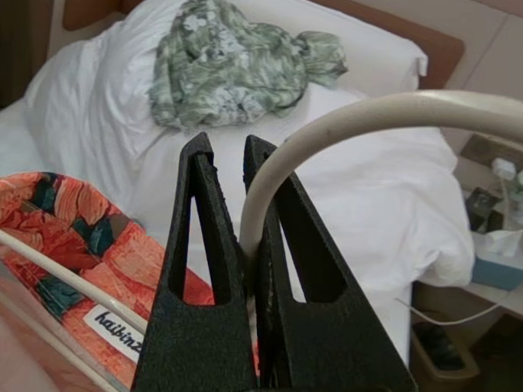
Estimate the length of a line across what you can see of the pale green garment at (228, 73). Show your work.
True span ≈ 31.3 cm
Opposite edges: (157, 45), (298, 101)
Span in the image = sqrt((298 - 157)^2 + (101 - 45)^2) = 152 px
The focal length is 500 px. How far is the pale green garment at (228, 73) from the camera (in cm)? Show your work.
Depth = focal length * true span / span in the image = 500 * 31.3 / 152 = 103.0 cm
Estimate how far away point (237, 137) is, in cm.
97.8
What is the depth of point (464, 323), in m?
1.461
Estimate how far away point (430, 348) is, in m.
1.488
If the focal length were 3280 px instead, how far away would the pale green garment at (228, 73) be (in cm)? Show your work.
Depth = focal length * true span / span in the image = 3280 * 31.3 / 152 = 675.4 cm
